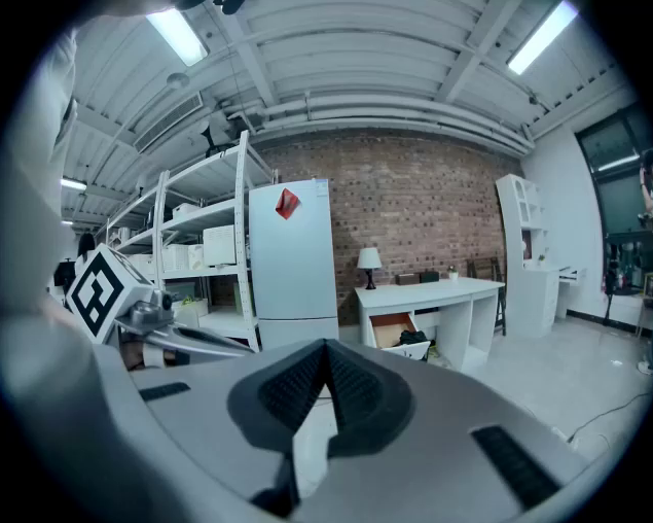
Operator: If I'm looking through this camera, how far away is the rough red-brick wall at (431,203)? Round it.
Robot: 142 centimeters
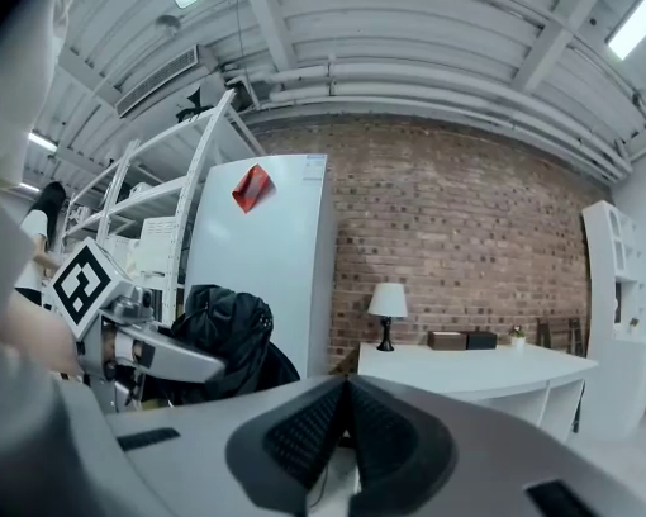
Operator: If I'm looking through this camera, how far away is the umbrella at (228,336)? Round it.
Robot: 15 centimeters
